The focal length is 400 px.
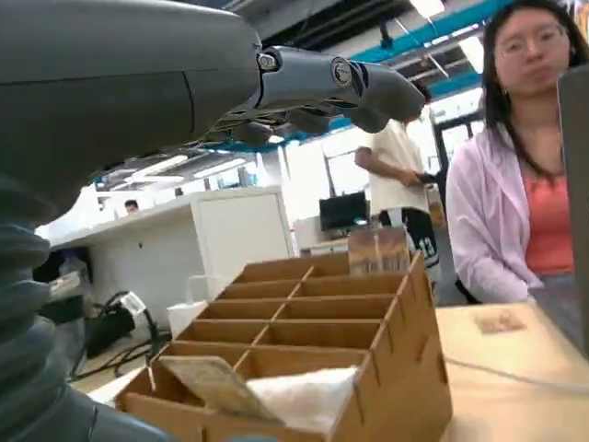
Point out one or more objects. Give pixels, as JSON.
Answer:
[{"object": "card", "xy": [210, 387]}, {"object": "organizer", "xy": [309, 321]}]

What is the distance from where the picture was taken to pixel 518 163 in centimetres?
76.4

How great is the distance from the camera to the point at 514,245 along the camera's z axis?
75.8 cm

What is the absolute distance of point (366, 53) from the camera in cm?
441.2

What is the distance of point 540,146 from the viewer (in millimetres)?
743

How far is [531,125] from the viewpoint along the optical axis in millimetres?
755

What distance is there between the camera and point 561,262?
725 millimetres

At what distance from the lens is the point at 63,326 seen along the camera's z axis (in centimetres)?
66.5

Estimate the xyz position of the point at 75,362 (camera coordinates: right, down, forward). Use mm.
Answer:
(-367, 238, 683)

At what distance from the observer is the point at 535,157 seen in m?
0.748
